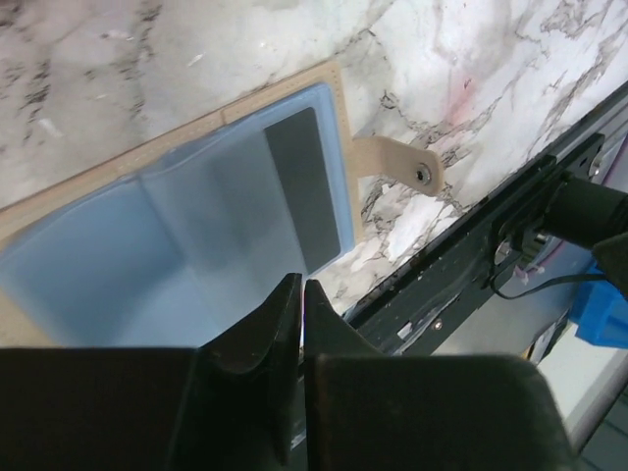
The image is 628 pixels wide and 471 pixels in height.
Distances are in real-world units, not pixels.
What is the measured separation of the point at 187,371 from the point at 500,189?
1.145 ft

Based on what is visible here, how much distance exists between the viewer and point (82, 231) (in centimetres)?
12.9

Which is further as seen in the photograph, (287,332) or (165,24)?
(165,24)

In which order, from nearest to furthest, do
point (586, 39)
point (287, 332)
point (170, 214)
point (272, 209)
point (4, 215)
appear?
point (287, 332) < point (4, 215) < point (170, 214) < point (272, 209) < point (586, 39)

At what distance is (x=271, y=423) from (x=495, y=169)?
0.30 m

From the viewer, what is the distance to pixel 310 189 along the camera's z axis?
0.592 ft

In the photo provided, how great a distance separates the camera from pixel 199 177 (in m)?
0.14

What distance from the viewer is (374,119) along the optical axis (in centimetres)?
19.6

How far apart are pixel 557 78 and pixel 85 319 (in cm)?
36.1

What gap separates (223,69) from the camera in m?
0.14

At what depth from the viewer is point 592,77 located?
346mm

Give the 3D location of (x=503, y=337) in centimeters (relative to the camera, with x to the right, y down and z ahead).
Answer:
(26.4, 13.6, 53.8)

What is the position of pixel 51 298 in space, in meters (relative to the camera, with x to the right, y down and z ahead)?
(-0.093, 0.020, 0.133)

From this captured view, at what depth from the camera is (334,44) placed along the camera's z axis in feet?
0.53

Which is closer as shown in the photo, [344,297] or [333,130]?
[333,130]

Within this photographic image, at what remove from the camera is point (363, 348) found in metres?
0.08

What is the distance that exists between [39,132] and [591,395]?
108.27 inches

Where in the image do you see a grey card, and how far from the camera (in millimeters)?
[303,185], 177 millimeters
